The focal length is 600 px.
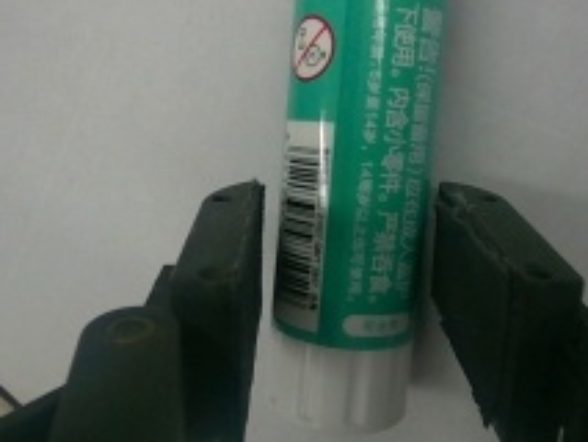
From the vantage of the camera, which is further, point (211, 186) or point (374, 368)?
point (211, 186)

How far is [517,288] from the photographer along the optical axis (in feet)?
0.22

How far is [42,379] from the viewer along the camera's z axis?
0.509ft

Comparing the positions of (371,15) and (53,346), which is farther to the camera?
(53,346)

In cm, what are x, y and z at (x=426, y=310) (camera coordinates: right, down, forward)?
(2.2, 1.5, 10.1)

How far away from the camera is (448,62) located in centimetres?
10.7

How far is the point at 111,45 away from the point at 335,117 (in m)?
0.08

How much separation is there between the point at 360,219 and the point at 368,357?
0.064 ft

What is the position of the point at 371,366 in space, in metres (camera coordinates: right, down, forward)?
(0.011, 0.020, 0.084)

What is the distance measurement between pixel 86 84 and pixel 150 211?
1.35 inches

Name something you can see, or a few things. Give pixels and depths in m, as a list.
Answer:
- green-and-white glue stick (363, 100): 0.078 m

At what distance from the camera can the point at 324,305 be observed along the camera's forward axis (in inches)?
3.25

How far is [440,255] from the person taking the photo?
8.7cm

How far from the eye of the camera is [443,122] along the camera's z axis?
0.356ft

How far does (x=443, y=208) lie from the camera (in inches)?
3.37

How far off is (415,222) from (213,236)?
0.091 feet

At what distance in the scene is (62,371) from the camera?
0.15 meters

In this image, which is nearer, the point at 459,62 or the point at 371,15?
the point at 371,15
